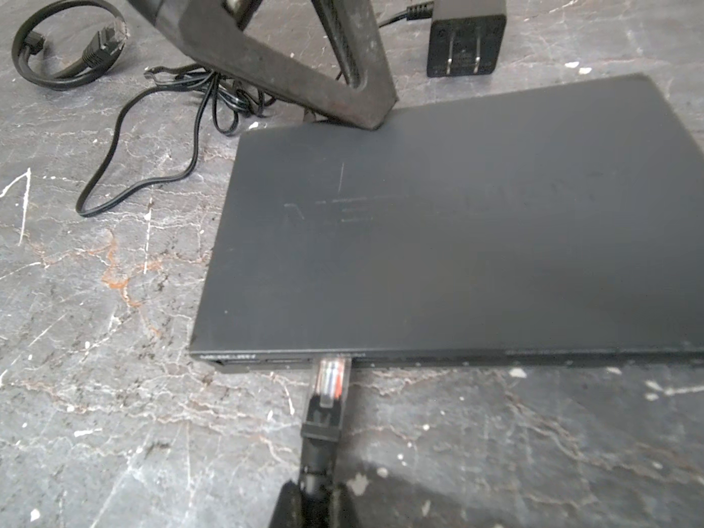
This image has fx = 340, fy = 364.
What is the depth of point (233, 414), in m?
0.120
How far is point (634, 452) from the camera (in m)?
0.094
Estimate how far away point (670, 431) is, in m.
0.095
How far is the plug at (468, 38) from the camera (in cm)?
16.5
